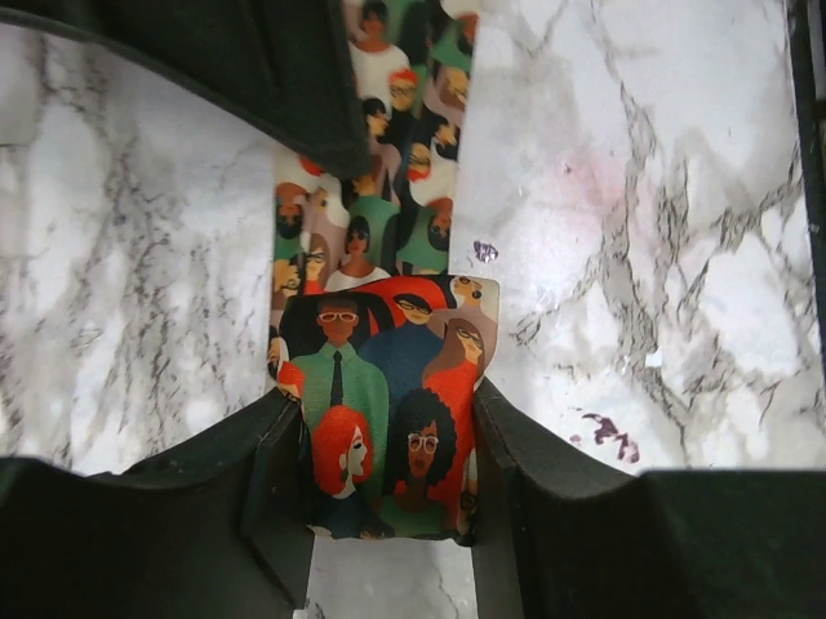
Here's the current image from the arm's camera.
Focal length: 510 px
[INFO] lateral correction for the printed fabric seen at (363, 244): Left 1.3 cm.
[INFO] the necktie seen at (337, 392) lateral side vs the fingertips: Left.
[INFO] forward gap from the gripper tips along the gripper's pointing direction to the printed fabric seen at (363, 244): 5.4 cm.
